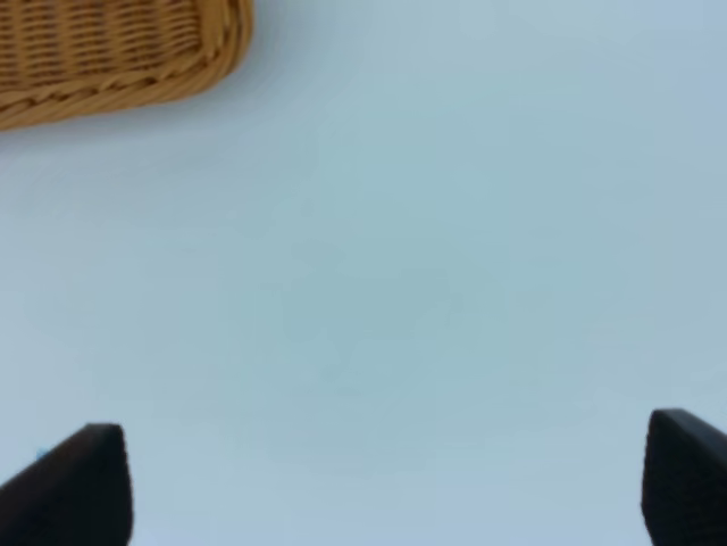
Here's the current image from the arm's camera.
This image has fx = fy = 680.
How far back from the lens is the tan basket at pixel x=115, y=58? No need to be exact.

Looks like 37 cm.

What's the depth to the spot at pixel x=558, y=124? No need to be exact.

39 cm.

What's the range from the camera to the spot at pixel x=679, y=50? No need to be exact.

I'd estimate 40 cm.

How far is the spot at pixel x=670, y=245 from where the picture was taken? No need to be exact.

39 cm, roughly.

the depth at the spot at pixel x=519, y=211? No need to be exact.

I'd estimate 39 cm.

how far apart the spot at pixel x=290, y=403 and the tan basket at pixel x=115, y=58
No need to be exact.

About 21 cm.

